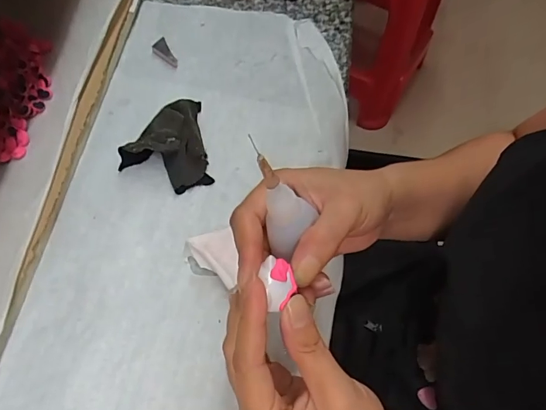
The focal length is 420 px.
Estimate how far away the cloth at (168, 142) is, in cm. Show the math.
Endpoints: (118, 153), (206, 153)
Real size ≈ 7.5 cm
Size in the image = 206 − 118 = 88 px
Depth = focal length × real size ÷ size in the image = 420 × 7.5 ÷ 88 = 35.8 cm
